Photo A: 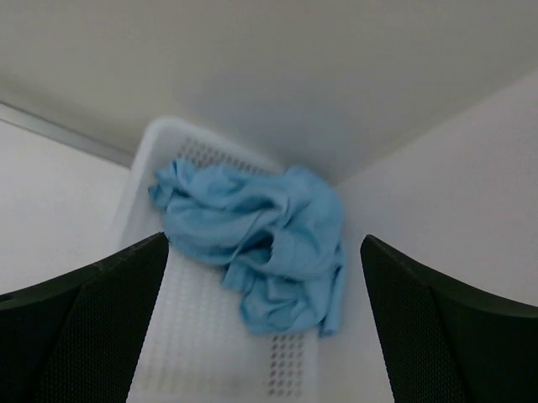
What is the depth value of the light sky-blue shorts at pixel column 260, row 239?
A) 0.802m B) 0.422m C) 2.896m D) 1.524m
B
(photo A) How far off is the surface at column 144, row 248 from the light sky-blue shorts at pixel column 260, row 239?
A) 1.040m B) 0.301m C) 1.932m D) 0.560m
B
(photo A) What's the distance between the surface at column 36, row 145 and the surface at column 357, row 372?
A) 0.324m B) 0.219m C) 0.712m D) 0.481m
D
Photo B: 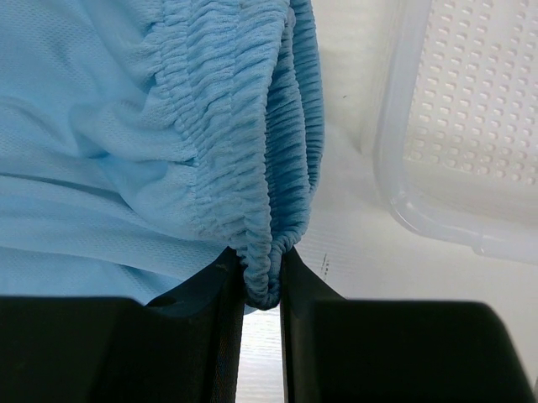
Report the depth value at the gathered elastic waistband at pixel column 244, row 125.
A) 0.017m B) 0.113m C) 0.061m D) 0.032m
B
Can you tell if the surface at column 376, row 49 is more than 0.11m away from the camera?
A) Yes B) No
A
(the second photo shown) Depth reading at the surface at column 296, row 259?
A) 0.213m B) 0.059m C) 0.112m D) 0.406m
C
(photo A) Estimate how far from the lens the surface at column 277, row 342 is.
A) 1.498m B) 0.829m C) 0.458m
C
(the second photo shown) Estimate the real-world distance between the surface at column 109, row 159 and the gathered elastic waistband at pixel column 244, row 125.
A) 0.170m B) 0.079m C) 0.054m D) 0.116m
D
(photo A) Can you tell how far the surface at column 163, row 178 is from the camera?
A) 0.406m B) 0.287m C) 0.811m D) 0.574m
A
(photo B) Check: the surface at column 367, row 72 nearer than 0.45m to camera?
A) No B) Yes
B
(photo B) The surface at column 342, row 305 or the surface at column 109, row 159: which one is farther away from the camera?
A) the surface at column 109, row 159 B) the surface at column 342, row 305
A
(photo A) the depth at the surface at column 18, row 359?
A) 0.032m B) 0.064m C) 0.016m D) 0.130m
B
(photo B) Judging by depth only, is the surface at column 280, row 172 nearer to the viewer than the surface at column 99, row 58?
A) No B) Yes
B
